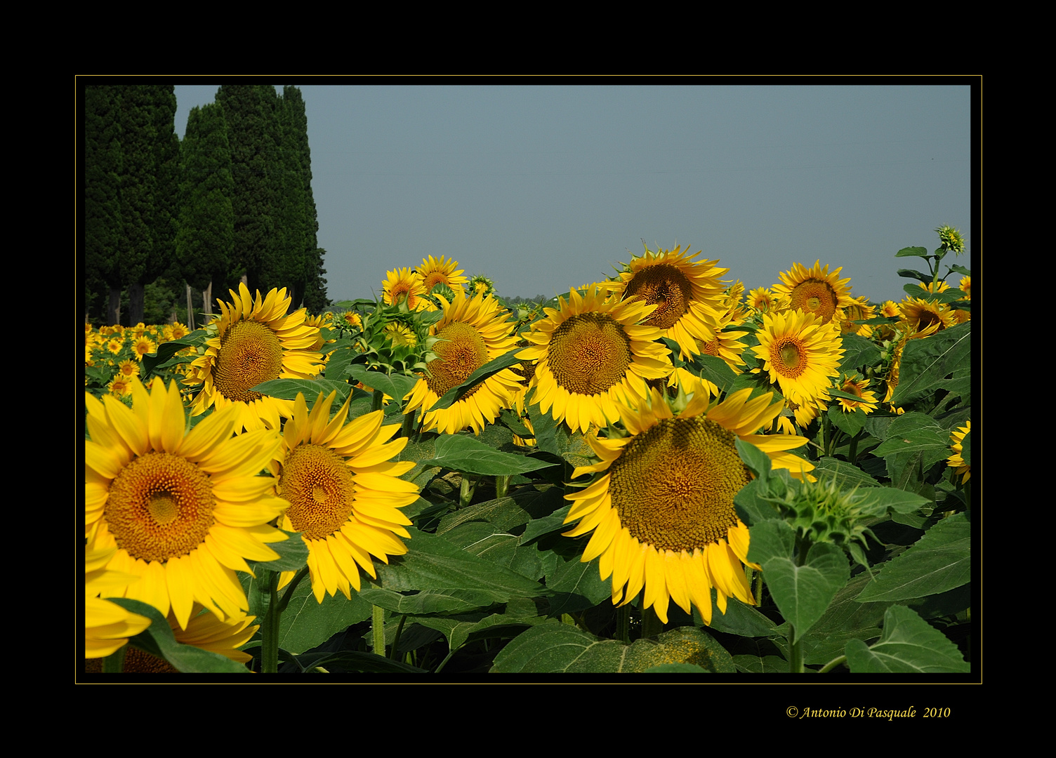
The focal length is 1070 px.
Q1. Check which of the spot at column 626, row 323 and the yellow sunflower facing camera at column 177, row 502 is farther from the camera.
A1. the spot at column 626, row 323

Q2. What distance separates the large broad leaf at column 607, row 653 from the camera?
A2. roughly 1.092 m

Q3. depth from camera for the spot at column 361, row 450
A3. roughly 1.106 m

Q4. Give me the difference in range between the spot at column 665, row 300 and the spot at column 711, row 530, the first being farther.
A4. roughly 0.254 m

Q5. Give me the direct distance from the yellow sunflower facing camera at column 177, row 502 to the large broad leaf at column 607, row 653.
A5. roughly 0.454 m

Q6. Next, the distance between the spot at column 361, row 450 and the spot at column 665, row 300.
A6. roughly 0.453 m

